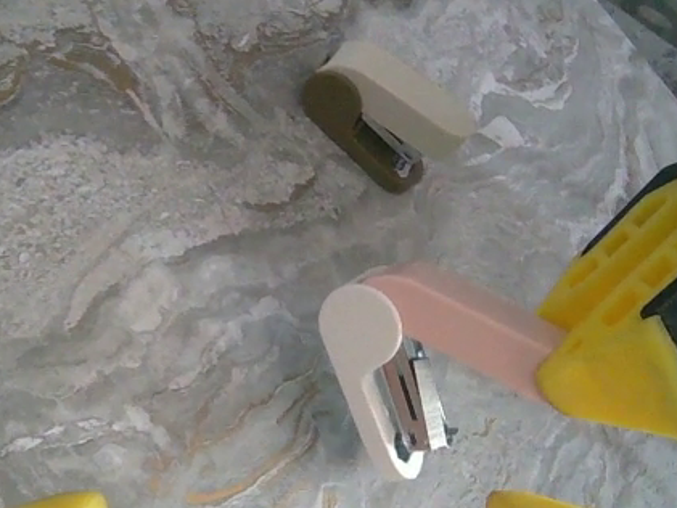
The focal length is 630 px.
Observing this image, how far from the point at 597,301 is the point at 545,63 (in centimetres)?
28.3

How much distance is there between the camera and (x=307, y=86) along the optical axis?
0.260 meters

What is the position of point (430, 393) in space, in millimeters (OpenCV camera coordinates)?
(28, 43, 196)

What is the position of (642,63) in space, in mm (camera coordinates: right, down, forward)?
(235, -148, 517)

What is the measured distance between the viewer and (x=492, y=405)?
0.269 metres

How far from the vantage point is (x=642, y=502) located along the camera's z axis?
0.306 metres

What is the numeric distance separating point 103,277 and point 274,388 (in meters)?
0.066

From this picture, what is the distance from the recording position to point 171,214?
0.691 feet

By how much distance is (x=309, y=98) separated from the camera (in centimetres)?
26.3

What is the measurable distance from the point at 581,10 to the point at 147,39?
367 mm

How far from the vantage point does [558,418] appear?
293 mm

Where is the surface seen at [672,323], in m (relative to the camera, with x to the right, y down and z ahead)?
(0.073, 0.015, 0.143)

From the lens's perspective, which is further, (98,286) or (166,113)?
(166,113)

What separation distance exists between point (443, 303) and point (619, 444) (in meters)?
0.193

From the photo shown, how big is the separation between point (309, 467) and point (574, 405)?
86 mm

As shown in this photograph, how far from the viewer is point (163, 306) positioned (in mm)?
196

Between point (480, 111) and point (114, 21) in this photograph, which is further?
point (480, 111)

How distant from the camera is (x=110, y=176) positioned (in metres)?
0.202

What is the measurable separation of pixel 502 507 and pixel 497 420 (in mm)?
192

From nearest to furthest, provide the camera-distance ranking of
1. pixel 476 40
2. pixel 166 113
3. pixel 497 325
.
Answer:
pixel 497 325
pixel 166 113
pixel 476 40

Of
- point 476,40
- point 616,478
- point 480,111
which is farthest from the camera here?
point 476,40

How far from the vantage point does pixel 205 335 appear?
201mm

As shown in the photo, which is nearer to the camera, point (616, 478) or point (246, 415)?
point (246, 415)
